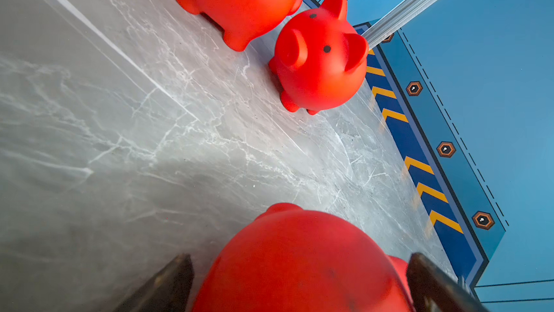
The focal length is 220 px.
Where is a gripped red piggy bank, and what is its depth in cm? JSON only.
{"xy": [317, 62], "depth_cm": 20.9}
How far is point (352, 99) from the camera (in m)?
0.474
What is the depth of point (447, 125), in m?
0.638
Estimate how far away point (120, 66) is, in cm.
13.2
